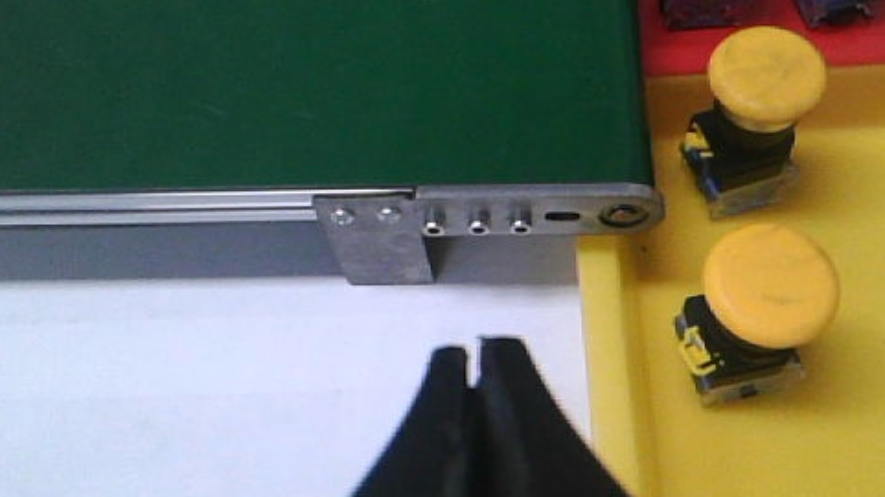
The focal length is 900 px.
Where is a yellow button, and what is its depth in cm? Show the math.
Location: (773, 288)
Endpoints: (727, 328), (814, 241)
Span in pixels = sqrt((814 - 727)**2 + (328 - 241)**2) = 123 px
True span ~ 3.8 cm
Depth = focal length * true span / span in pixels = 900 * 3.8 / 123 = 27.8 cm
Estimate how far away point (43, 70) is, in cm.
32.6
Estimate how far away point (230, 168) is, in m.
0.30
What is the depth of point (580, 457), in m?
0.08
